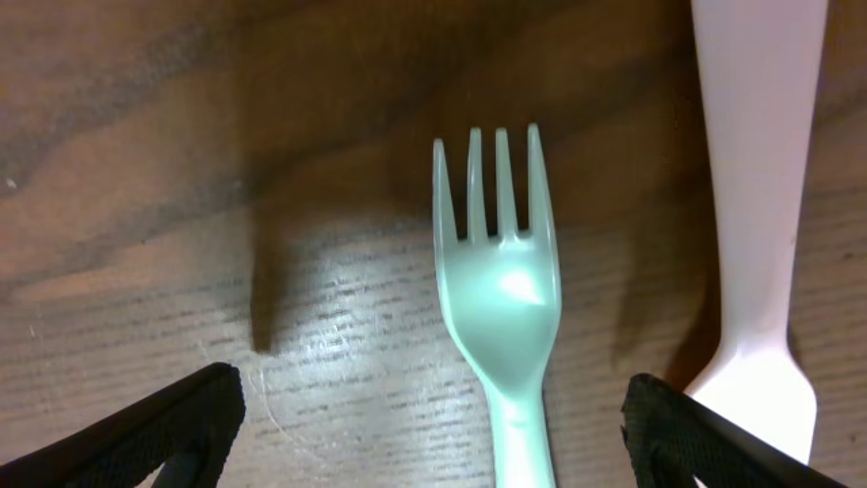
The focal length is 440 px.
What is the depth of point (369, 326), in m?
0.103
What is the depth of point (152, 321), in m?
0.104
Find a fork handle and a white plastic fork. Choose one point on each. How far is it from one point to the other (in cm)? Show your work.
Fork handle: at (522, 453), depth ≈ 11.1 cm
White plastic fork: at (497, 271), depth ≈ 9.4 cm
Gap in the image plane ≈ 4.8 cm
Depth gap = 11.1 - 9.4 = 1.7 cm
Straight-line distance = √(gap in the image plane² + depth gap²) = √(4.8² + 1.7²) = 5.1 cm
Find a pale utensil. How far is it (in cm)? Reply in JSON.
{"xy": [756, 34], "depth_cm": 7.7}
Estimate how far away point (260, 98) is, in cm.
8.4
